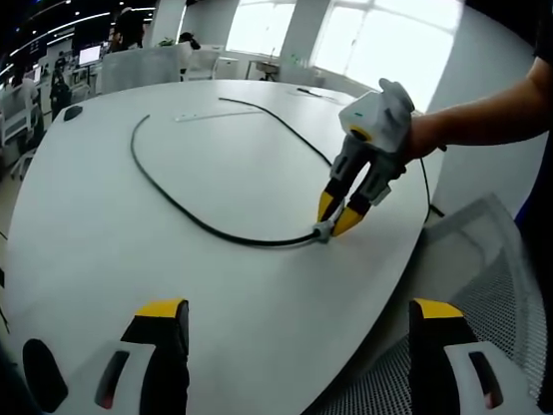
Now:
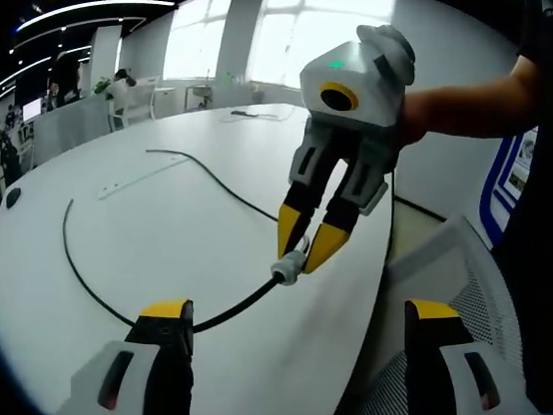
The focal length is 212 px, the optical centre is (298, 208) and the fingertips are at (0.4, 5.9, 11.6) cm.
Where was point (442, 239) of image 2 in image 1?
[475, 209]
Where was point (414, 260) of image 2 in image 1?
[449, 225]
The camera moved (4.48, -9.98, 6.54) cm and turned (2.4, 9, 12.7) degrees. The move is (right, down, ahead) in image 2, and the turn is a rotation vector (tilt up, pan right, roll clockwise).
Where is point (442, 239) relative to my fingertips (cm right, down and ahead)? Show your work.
Match in image 1: (475, 209)
Lens distortion: too large to triangulate
Estimated depth ≈ 26.8 cm
Right of the camera ≈ 22.2 cm
Down from the camera ≈ 4.8 cm
From the fingertips = (right, down, depth) - fingertips = (22.2, 4.8, 26.8) - (0.4, 5.9, 11.6) = (21.8, -1.1, 15.2) cm
Between the fingers? no
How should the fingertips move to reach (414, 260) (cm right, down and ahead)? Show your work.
Match in image 1: (449, 225)
Lens distortion: too large to triangulate
Estimated depth ≈ 30.3 cm
Right of the camera ≈ 19.2 cm
Down from the camera ≈ 8.6 cm
From the fingertips = (right, down, depth) - fingertips = (19.2, 8.6, 30.3) - (0.4, 5.9, 11.6) = (18.8, 2.7, 18.7) cm
Between the fingers? no
